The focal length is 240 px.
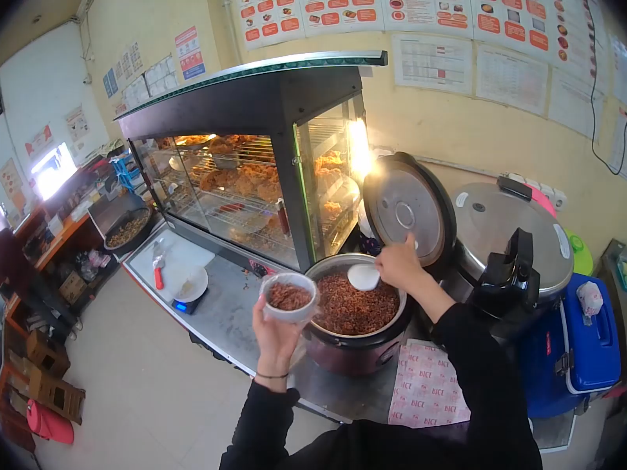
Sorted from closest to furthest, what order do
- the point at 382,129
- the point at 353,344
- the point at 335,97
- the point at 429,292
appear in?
the point at 429,292 < the point at 353,344 < the point at 335,97 < the point at 382,129

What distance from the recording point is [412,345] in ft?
1.90

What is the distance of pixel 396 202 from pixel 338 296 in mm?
247

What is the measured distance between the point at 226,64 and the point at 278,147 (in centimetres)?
89.5

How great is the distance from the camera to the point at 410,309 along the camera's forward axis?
0.45 meters

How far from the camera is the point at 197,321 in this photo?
0.69m

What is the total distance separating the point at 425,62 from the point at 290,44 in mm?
546

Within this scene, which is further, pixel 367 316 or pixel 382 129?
pixel 382 129

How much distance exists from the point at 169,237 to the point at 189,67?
896 millimetres

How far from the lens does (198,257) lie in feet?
2.97

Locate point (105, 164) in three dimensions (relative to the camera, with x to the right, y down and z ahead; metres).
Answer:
(-2.248, -0.761, 1.799)

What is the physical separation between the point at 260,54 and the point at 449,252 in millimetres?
1078

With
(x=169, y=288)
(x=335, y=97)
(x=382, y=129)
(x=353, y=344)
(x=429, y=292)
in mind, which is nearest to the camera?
(x=429, y=292)

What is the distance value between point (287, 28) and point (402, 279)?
1.02m

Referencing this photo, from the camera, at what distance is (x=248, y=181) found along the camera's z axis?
66.9cm

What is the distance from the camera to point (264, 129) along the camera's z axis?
38.8cm

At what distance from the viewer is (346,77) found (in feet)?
1.64

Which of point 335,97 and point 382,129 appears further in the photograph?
point 382,129

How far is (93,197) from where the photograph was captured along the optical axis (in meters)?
1.59

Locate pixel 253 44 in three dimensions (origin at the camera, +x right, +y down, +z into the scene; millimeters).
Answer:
(-271, -858, 818)

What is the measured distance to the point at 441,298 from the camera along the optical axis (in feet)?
1.09

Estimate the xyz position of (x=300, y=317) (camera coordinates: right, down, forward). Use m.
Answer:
(-0.021, 0.137, 0.386)

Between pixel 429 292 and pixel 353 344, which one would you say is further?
pixel 353 344
